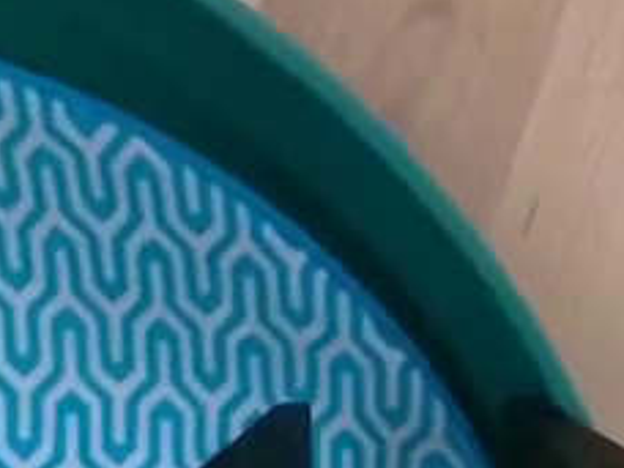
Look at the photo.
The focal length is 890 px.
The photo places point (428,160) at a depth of 14.0 centimeters.
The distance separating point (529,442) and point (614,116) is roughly 6.7 centimeters.
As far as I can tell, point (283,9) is 13.8 centimeters from the camera.
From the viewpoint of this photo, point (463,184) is 14.0 centimeters away.
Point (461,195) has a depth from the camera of 14.0 centimeters.
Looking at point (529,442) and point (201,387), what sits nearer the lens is point (529,442).
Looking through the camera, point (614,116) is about 14.0 centimeters away.
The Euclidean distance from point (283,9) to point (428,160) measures 3.2 centimeters.
